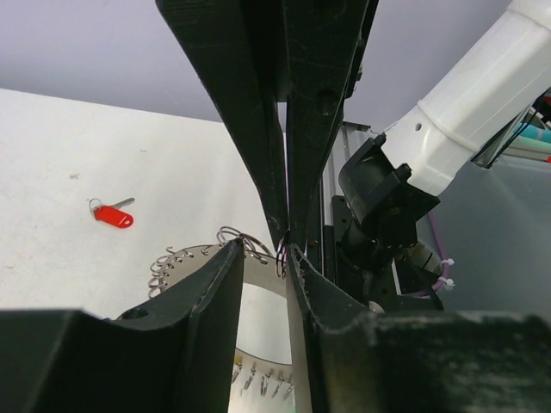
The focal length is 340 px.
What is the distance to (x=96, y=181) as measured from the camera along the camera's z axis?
44.6cm

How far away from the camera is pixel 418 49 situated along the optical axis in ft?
1.73

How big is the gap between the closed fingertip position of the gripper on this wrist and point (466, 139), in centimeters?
21.2

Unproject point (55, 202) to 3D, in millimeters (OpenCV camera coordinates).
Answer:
(-268, -10, 412)

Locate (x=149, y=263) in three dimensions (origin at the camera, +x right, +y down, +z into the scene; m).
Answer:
(-0.137, 0.059, 0.373)

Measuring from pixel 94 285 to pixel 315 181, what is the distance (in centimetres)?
30.4

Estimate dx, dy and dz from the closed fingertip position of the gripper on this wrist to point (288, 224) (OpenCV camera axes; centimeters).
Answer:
(1.2, -1.1, 0.4)

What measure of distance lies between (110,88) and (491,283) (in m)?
0.68

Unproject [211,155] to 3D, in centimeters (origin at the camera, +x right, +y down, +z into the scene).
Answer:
(-9.5, -8.4, 51.5)

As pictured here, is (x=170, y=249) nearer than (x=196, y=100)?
Yes

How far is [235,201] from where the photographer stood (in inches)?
17.95

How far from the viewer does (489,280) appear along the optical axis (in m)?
0.42

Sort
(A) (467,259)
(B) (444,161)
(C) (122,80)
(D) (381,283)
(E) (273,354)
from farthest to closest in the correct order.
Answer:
(C) (122,80)
(A) (467,259)
(D) (381,283)
(E) (273,354)
(B) (444,161)

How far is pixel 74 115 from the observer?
53.7 cm

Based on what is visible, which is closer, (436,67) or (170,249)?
(170,249)

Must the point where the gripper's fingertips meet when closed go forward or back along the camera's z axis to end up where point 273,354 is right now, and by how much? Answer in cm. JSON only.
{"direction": "forward", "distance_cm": 17.5}

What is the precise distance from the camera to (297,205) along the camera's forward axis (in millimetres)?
143

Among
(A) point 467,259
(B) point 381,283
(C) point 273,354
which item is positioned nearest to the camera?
(C) point 273,354

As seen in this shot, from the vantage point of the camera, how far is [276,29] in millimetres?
105

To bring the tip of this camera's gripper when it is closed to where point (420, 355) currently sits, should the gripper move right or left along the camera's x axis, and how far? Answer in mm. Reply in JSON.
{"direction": "right", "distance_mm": 19}

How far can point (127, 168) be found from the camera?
1.548ft

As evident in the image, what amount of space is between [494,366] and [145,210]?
434 mm

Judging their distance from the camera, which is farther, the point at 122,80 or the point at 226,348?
the point at 122,80

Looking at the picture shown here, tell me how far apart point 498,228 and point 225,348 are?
1.730ft

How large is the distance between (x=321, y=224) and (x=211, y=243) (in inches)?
5.83

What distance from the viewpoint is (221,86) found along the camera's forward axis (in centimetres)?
11.1

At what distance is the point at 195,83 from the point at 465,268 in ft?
1.68
